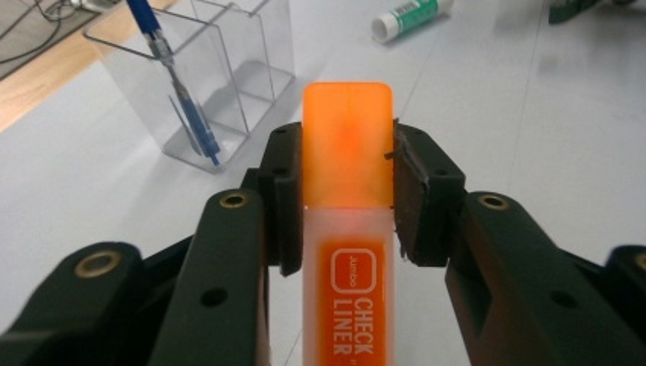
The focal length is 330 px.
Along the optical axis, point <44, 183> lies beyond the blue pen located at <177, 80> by 3 inches.
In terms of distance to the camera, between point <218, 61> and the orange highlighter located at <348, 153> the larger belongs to point <218, 61>.
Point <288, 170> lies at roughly 3 inches from the camera.
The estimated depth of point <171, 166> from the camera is 10 inches.
